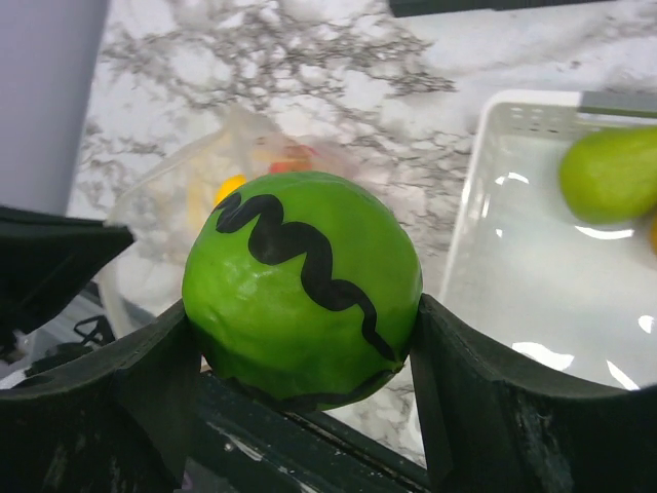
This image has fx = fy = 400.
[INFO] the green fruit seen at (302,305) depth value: 11 cm
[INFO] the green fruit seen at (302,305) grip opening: 7 cm
